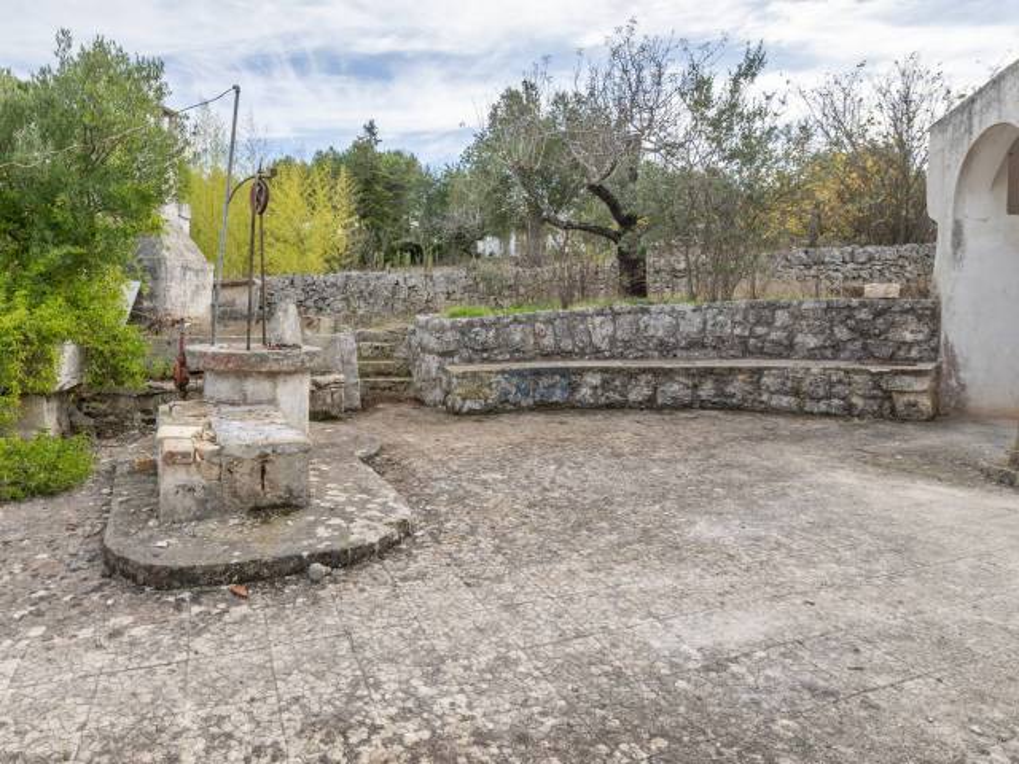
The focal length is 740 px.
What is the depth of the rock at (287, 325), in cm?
636.7
